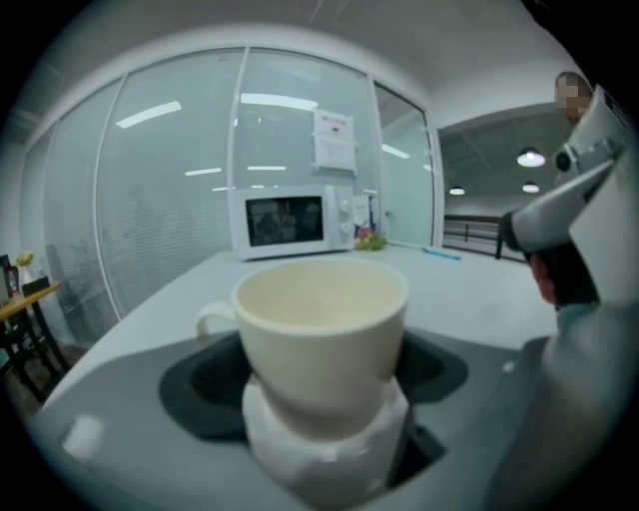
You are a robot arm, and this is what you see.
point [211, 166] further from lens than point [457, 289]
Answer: Yes.
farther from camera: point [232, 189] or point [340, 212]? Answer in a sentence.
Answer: Point [232, 189] is further.
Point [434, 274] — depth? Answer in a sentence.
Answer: It's roughly 30.3 centimeters from the lens.
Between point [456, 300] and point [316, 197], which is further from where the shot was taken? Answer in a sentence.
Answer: Point [316, 197] is farther.
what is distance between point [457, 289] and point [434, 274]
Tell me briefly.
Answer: About 8.4 centimeters apart.
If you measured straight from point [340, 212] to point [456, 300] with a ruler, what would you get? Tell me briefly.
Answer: 43.5 centimeters or so.
